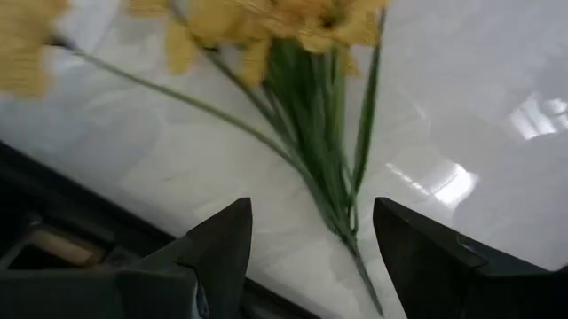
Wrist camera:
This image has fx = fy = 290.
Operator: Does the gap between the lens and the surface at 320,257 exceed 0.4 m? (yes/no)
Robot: no
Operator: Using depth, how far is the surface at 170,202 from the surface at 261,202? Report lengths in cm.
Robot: 5.0 cm
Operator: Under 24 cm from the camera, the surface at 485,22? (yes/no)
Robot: yes
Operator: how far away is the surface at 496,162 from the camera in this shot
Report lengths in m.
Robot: 0.180 m
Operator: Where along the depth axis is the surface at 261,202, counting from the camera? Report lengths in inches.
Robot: 6.6 in
